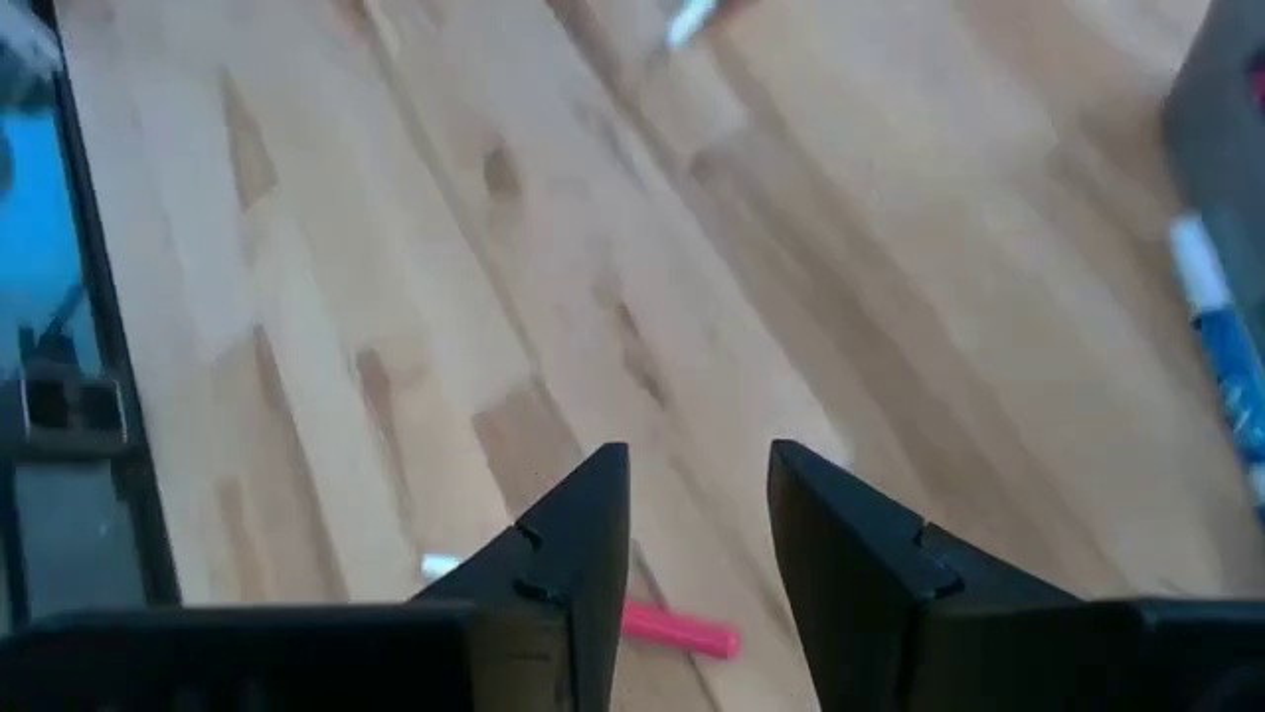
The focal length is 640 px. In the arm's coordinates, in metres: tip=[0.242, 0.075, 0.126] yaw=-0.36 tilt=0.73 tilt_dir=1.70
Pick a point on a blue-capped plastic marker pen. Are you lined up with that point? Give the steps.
Blue-capped plastic marker pen: pixel (1218, 325)
Going straight down, the gripper lands at: (817, 500)
Error right in the image ≈ 0.127 m
Error up in the image ≈ 0.051 m
Image right, in the arm's axes = (cos(yaw), sin(yaw)) = (cos(-0.36), sin(-0.36)) = (0.936, -0.352)
Image up, in the arm's axes = (-sin(yaw), cos(yaw)) = (0.352, 0.936)
Move = error right × image right + error up × image up = 0.127 × (0.936, -0.352) + 0.051 × (0.352, 0.936) = (0.137, 0.003) m
Target = tip + move = (0.242, 0.075) + (0.137, 0.003) = (0.379, 0.078) m
Distance to move = √(0.137² + 0.003²) = 0.137 m
Lined up (within 0.02 m)? 0.137 ≥ 0.02, so no
